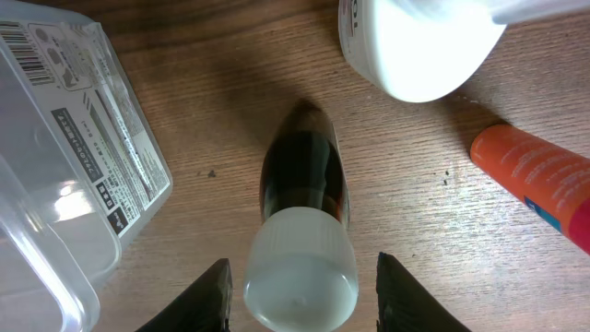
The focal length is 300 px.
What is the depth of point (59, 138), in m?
0.110
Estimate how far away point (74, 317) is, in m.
0.097
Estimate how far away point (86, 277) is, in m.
0.103
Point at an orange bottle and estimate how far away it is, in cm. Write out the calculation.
Position in the image: (541, 171)
Endpoints: (526, 203), (568, 151)
Size in pixels = √((568 − 526)² + (203 − 151)²) = 67 px
Physical size ≈ 2.7 cm
Distance from the camera = focal length × physical size ÷ size in pixels = 300 × 2.7 ÷ 67 = 12.1 cm
